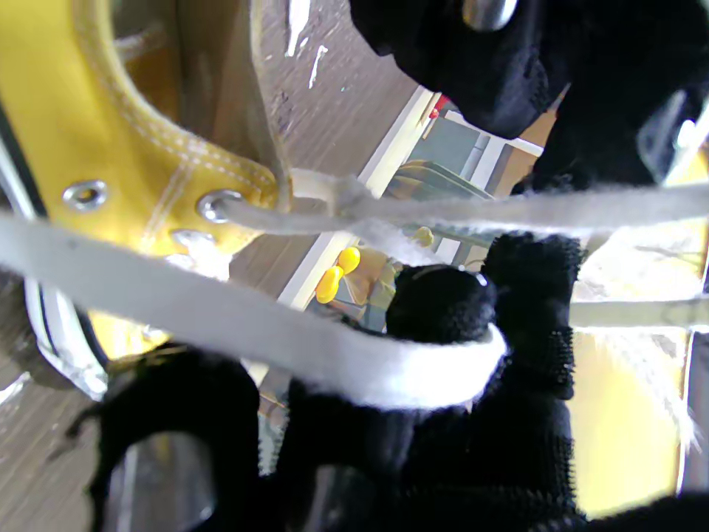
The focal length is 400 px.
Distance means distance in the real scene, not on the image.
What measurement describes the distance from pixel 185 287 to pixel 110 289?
0.01 meters

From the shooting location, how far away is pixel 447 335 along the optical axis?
0.07 meters

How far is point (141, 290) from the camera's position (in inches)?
2.46

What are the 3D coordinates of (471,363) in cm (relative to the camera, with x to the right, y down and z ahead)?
(2.0, 1.7, 6.8)

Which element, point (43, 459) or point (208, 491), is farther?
point (43, 459)

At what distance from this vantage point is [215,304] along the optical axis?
0.202 feet

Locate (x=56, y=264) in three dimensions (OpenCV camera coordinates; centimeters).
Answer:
(-4.8, 0.0, 6.5)

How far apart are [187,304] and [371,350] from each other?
0.03 meters

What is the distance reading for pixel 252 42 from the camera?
107 mm

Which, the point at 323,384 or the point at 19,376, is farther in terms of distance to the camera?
the point at 19,376

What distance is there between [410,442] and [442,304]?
2.3 centimetres

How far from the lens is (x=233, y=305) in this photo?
6.2cm

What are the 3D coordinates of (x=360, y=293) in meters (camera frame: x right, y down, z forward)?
(0.008, 0.037, 0.527)

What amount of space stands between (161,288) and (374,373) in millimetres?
35

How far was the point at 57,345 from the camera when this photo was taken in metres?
0.15

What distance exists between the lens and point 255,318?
0.06m

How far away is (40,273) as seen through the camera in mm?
65

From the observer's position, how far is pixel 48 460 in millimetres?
202

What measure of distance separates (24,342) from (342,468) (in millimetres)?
156

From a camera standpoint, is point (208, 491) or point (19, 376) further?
point (19, 376)

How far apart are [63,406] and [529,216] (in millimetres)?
222
